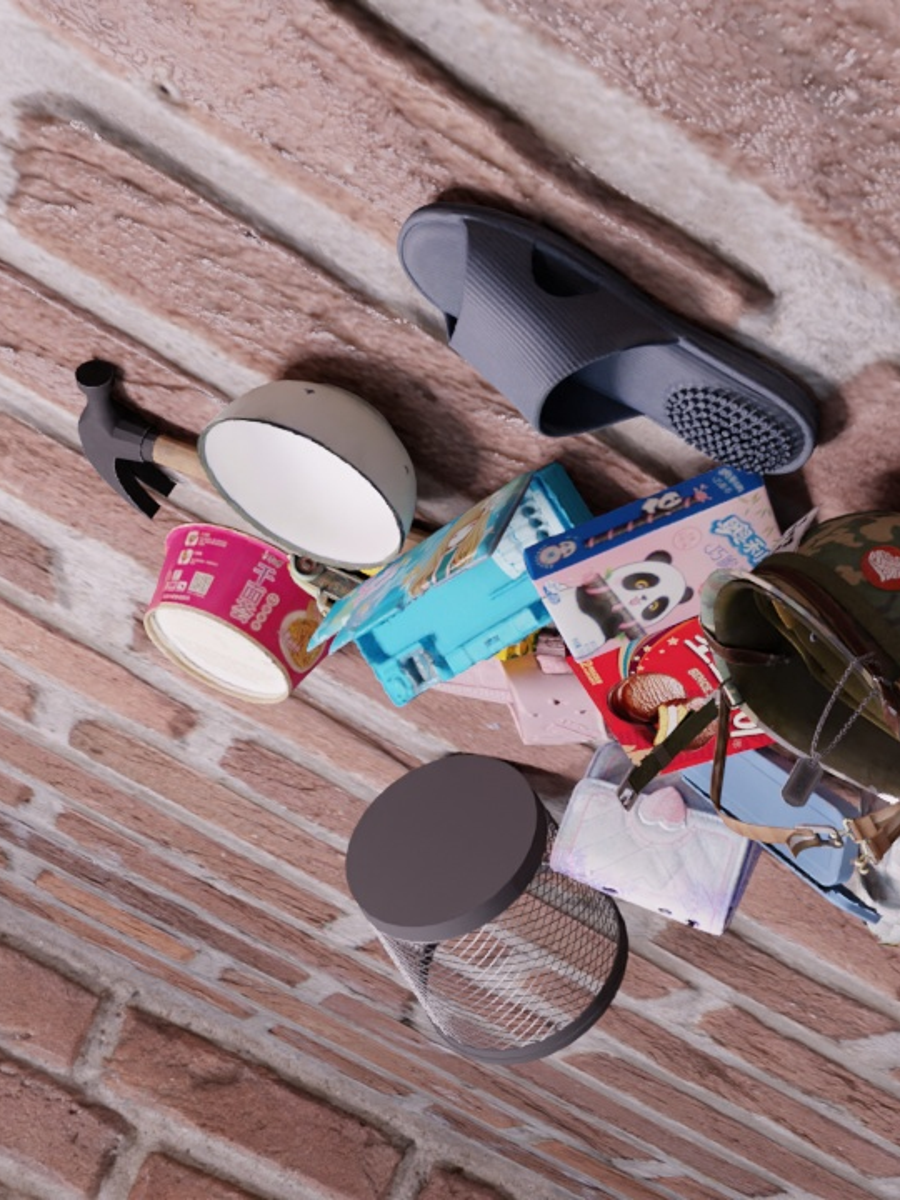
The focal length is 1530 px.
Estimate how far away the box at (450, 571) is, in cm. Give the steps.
Opposite edges: (311, 652), (571, 479)
Real size ≈ 21.1 cm
Size in the image = √((571 - 311)² + (652 - 479)²) = 312 px
Distance = focal length × real size / size in the image = 1530 × 21.1 / 312 = 103.5 cm
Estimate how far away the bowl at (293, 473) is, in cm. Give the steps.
Opposite edges: (206, 473), (414, 473)
Real size ≈ 14.3 cm
Size in the image = 414 - 206 = 208 px
Distance = focal length × real size / size in the image = 1530 × 14.3 / 208 = 105.2 cm
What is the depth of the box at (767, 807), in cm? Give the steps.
Opposite edges: (679, 772), (881, 918)
Real size ≈ 18.6 cm
Size in the image = √((881 - 679)² + (918 - 772)²) = 249 px
Distance = focal length × real size / size in the image = 1530 × 18.6 / 249 = 114.3 cm
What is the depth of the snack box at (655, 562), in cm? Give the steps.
Opposite edges: (547, 612), (773, 510)
Real size ≈ 15.4 cm
Size in the image = √((773 - 547)² + (612 - 510)²) = 248 px
Distance = focal length × real size / size in the image = 1530 × 15.4 / 248 = 95.0 cm
